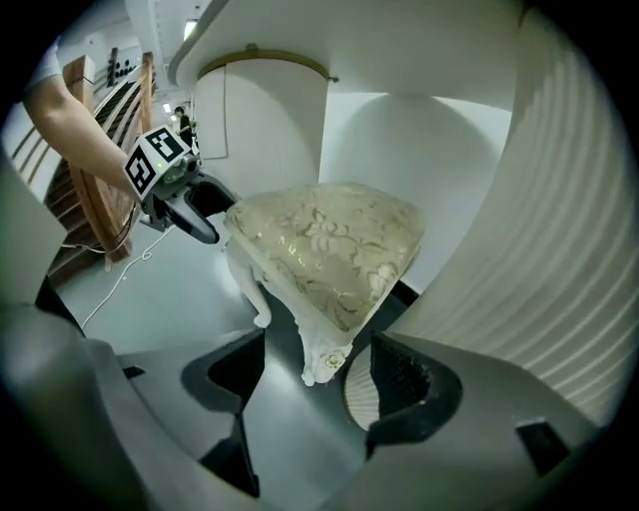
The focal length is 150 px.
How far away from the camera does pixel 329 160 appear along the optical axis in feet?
2.052

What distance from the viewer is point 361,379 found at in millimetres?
289

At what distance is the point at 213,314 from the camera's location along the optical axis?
1.532ft

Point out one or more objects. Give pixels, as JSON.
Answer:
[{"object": "leg", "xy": [324, 361]}]

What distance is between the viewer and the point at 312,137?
348mm

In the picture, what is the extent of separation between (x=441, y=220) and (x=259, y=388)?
756mm

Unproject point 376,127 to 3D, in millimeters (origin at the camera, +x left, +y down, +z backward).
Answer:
(-209, -464, -425)

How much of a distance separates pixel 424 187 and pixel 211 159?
0.640m

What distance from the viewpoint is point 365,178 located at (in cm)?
55.6

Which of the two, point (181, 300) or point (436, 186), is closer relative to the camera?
point (436, 186)

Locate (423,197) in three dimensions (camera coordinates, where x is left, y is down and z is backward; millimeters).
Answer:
(-346, -195, -421)

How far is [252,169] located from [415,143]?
0.496m

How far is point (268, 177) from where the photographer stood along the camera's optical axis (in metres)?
0.355

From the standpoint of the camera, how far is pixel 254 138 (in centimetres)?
28.0

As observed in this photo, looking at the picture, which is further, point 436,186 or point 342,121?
point 342,121

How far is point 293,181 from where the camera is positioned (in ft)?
1.286

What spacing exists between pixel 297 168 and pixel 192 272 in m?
0.656

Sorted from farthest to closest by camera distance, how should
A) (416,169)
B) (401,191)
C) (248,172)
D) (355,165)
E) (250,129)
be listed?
(355,165)
(401,191)
(416,169)
(248,172)
(250,129)
